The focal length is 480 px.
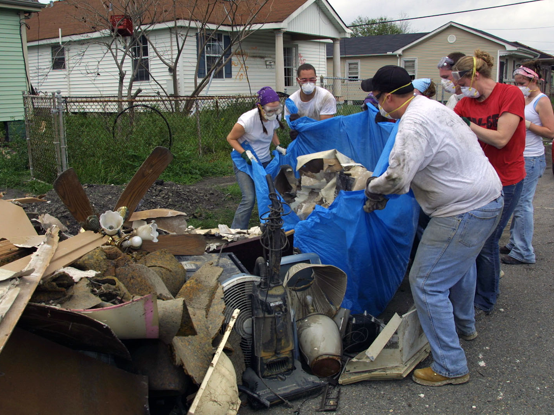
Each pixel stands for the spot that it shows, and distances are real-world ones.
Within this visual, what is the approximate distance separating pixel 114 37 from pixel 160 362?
11340 mm

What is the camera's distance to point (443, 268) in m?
2.66

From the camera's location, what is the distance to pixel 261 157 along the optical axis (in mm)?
4732

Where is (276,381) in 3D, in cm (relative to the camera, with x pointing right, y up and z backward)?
(0, -96, -265)

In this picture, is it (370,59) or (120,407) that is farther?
(370,59)

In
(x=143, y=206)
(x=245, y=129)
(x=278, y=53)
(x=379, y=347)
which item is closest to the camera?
(x=379, y=347)

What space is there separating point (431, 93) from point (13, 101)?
1196 cm

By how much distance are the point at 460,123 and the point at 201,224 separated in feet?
11.4

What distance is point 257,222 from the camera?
221 inches

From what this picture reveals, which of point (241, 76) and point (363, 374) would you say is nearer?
point (363, 374)

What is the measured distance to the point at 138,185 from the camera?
3.56 metres

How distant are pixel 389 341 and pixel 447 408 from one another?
457mm

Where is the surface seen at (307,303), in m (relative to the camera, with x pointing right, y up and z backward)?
(0.20, -0.62, -3.12)

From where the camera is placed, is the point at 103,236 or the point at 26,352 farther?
the point at 103,236

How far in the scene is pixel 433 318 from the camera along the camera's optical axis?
8.87 ft

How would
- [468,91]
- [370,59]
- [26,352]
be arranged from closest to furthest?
[26,352]
[468,91]
[370,59]

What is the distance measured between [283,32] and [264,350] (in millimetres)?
15730

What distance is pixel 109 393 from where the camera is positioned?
215 cm

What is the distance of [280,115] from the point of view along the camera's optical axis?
5.12 meters

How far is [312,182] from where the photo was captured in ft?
13.5

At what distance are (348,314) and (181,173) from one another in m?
5.67

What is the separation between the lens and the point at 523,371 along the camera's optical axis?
9.48ft

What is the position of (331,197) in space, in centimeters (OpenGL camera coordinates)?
(44, 8, -390)
